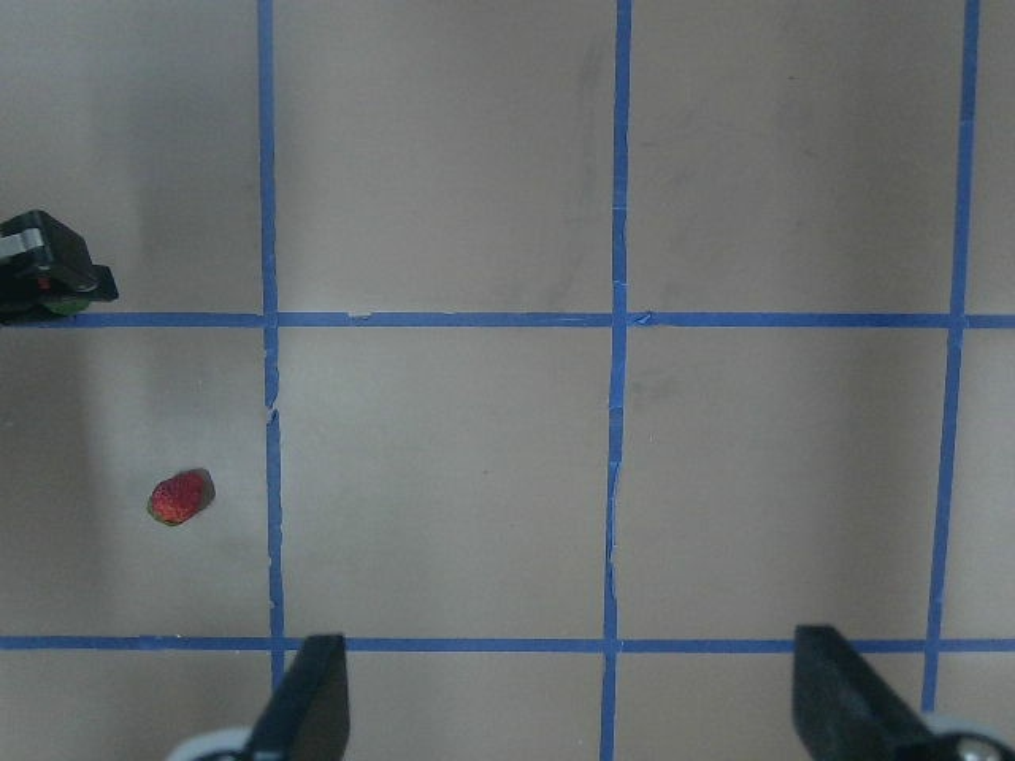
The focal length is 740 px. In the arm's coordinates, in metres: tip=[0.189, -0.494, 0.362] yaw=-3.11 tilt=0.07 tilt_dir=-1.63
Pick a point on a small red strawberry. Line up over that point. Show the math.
Small red strawberry: at (184, 495)
Where the gripper would land: (529, 445)
Offset right in the image ≈ -0.238 m
Offset up in the image ≈ -0.026 m
Image right, in the arm's axes = (cos(yaw), sin(yaw)) = (cos(-3.11), sin(-3.11)) = (-1.000, -0.032)
Image up, in the arm's axes = (-sin(yaw), cos(yaw)) = (0.032, -1.000)
Move = offset right × image right + offset up × image up = -0.238 × (-1.000, -0.032) + (-0.026) × (0.032, -1.000) = (0.237, 0.034) m
Goal = tip + move = (0.189, -0.494) + (0.237, 0.034) = (0.426, -0.460) m
Length of the move = √(0.237² + 0.034²) = 0.239 m
Lined up already (within 0.02 m)? 0.239 ≥ 0.02, so no
